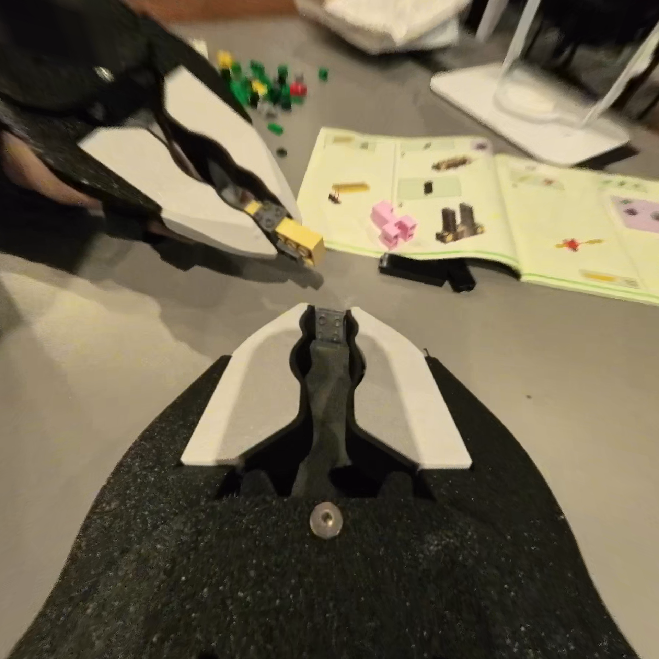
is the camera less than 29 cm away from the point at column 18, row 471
yes

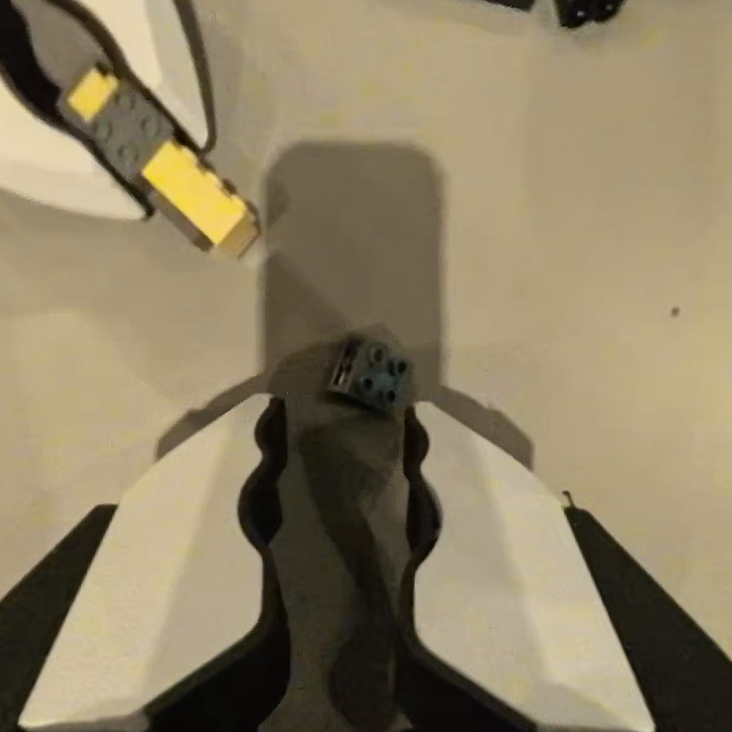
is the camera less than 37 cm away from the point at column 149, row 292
yes

